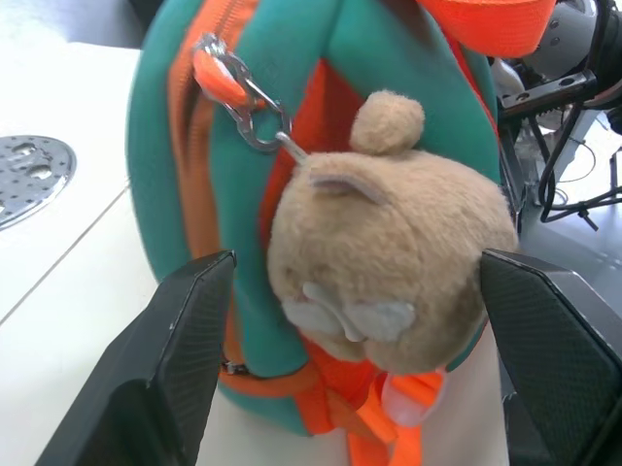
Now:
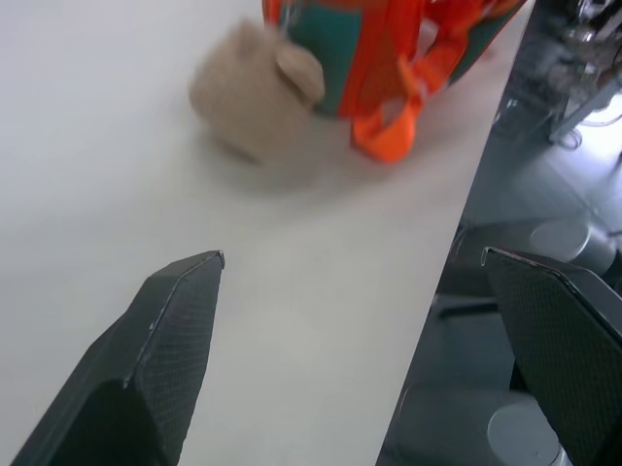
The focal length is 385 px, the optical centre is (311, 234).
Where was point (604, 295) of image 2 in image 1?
on the gripper
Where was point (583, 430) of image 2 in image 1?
on the gripper
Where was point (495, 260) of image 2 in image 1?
on the gripper
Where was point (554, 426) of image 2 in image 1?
on the gripper
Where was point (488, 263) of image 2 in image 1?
on the gripper
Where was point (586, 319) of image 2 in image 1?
on the gripper
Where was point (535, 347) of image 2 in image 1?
on the gripper
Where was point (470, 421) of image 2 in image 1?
out of view
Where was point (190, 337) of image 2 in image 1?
on the gripper
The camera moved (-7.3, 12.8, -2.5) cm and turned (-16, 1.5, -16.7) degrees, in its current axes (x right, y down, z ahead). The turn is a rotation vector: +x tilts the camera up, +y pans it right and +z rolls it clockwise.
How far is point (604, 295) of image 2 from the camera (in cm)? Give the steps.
Match in image 1: it moves with the camera, so can't triangulate
Depth ≈ 6.9 cm
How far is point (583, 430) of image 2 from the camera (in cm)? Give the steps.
Match in image 1: it moves with the camera, so can't triangulate
Depth ≈ 6.7 cm
